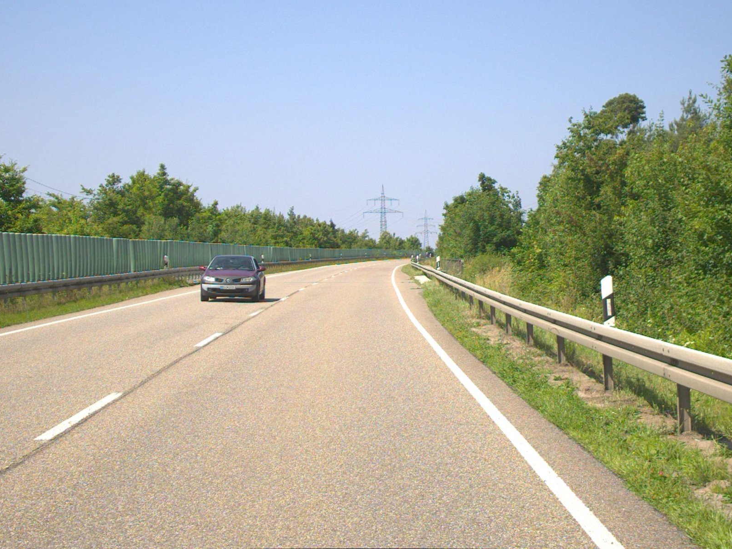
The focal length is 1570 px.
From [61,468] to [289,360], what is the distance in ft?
33.8

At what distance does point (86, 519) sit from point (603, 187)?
130 feet

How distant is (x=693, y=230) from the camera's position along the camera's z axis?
30241mm

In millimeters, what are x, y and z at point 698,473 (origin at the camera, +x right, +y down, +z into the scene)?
(2307, 1371, 10897)

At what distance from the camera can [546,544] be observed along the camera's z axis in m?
8.10

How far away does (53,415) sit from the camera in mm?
14128

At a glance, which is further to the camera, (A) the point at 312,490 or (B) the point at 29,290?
(B) the point at 29,290

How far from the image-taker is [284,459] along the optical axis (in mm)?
11294

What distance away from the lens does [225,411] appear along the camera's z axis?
1452 centimetres

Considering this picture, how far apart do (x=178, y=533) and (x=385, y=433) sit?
4677 millimetres

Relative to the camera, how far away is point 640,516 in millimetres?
8994

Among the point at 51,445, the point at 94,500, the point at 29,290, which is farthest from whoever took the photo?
the point at 29,290

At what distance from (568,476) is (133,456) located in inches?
126

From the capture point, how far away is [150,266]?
58.4 meters

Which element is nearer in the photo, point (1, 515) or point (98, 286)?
point (1, 515)

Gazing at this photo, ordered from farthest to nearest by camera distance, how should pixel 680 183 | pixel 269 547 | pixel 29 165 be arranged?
pixel 29 165 > pixel 680 183 > pixel 269 547

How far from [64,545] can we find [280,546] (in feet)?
3.65

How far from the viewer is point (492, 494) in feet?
32.4

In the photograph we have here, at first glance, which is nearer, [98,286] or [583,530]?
[583,530]

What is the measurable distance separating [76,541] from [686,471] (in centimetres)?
438

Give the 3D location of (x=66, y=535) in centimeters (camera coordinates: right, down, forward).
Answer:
(-159, 137, 833)

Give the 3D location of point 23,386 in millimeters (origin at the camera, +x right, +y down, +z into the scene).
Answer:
(-3686, 1199, 16849)

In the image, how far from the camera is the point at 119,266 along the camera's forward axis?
50.9 m
